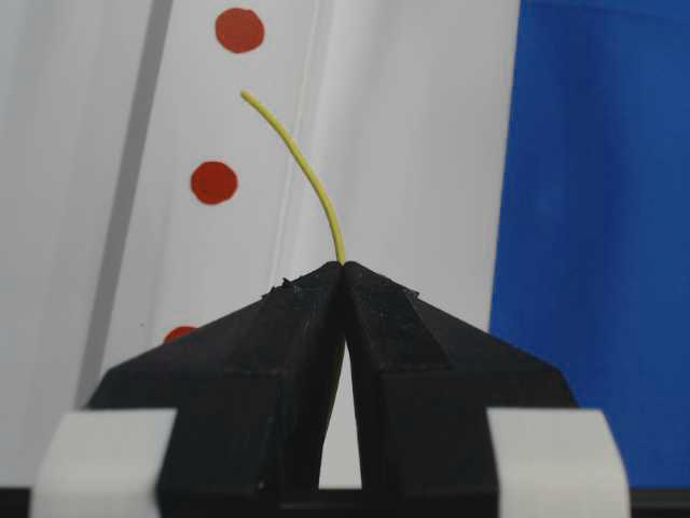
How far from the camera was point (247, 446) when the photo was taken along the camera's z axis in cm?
6.5

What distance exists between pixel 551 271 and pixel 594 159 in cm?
5.1

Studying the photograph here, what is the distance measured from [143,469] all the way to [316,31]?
242mm

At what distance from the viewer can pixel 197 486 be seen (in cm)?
6.1

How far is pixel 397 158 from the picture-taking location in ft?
0.913

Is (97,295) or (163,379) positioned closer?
(163,379)

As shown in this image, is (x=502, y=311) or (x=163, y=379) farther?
(x=502, y=311)

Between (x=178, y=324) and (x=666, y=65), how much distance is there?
0.230 metres

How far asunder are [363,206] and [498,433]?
21.0 cm

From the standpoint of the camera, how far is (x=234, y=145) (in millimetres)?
252

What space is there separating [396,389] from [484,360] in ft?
0.043

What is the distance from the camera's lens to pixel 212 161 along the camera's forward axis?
0.250 metres

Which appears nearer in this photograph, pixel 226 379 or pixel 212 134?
pixel 226 379

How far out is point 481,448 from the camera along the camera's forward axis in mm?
66

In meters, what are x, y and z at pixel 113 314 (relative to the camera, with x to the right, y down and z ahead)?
(-0.078, 0.021, 0.245)

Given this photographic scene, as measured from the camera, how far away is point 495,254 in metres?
0.276

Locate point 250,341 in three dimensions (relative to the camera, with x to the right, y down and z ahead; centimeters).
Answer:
(-1.1, 1.1, 8.9)

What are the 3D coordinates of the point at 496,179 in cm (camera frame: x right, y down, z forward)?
(6.7, -3.0, 27.9)

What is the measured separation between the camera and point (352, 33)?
286 mm

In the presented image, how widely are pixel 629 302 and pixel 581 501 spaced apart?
234 millimetres

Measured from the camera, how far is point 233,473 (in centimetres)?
6.2
